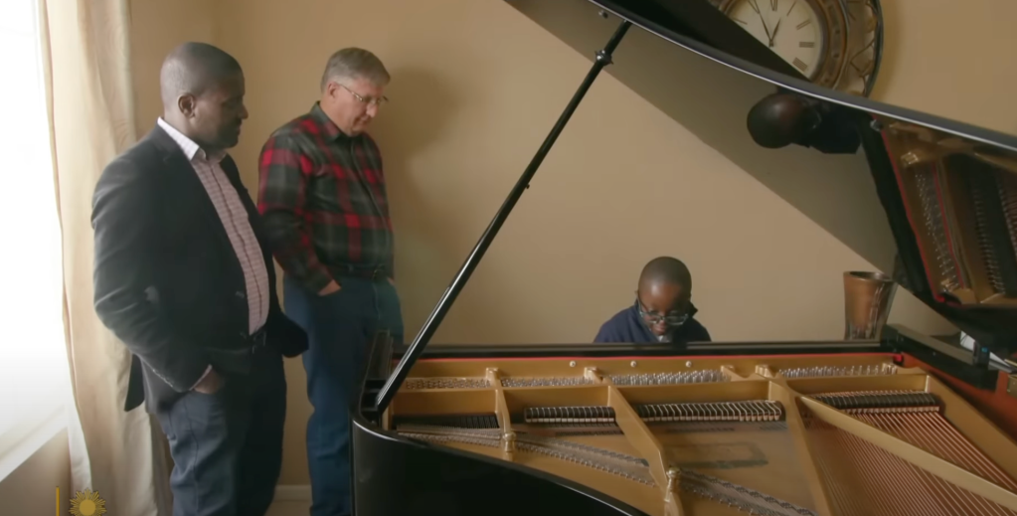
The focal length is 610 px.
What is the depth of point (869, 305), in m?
2.00
